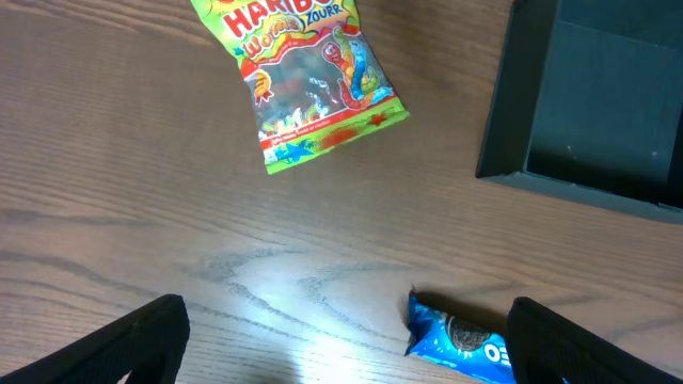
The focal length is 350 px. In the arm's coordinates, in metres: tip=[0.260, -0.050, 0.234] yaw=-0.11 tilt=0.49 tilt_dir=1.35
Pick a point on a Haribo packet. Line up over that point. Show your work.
Haribo packet: pixel (326, 100)
Where the gripper would land: (327, 235)
Offset right in the image ≈ -0.003 m
Offset up in the image ≈ 0.122 m
Image right, in the arm's axes = (cos(yaw), sin(yaw)) = (cos(-0.11), sin(-0.11)) = (0.994, -0.110)
Image up, in the arm's axes = (-sin(yaw), cos(yaw)) = (0.110, 0.994)
Move = offset right × image right + offset up × image up = -0.003 × (0.994, -0.110) + 0.122 × (0.110, 0.994) = (0.010, 0.122) m
Goal = tip + move = (0.260, -0.050) + (0.010, 0.122) = (0.270, 0.072) m
Length of the move = √(0.010² + 0.122²) = 0.122 m
Lined up before the move (within 0.02 m)? 0.122 ≥ 0.02, so no
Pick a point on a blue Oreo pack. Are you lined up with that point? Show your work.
Blue Oreo pack: pixel (449, 341)
Where the gripper would land: (327, 235)
Offset right in the image ≈ 0.107 m
Offset up in the image ≈ -0.089 m
Image right, in the arm's axes = (cos(yaw), sin(yaw)) = (cos(-0.11), sin(-0.11)) = (0.994, -0.110)
Image up, in the arm's axes = (-sin(yaw), cos(yaw)) = (0.110, 0.994)
Move = offset right × image right + offset up × image up = 0.107 × (0.994, -0.110) + (-0.089) × (0.110, 0.994) = (0.097, -0.100) m
Goal = tip + move = (0.260, -0.050) + (0.097, -0.100) = (0.357, -0.150) m
Length of the move = √(0.097² + (-0.100)²) = 0.139 m
Lined up (within 0.02 m)? 0.139 ≥ 0.02, so no
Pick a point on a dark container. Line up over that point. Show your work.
Dark container: pixel (584, 138)
Where the gripper would land: (327, 235)
Offset right in the image ≈ 0.258 m
Offset up in the image ≈ 0.100 m
Image right, in the arm's axes = (cos(yaw), sin(yaw)) = (cos(-0.11), sin(-0.11)) = (0.994, -0.110)
Image up, in the arm's axes = (-sin(yaw), cos(yaw)) = (0.110, 0.994)
Move = offset right × image right + offset up × image up = 0.258 × (0.994, -0.110) + 0.100 × (0.110, 0.994) = (0.267, 0.071) m
Goal = tip + move = (0.260, -0.050) + (0.267, 0.071) = (0.527, 0.021) m
Length of the move = √(0.267² + 0.071²) = 0.276 m
Lined up before the move (within 0.02 m)? 0.276 ≥ 0.02, so no
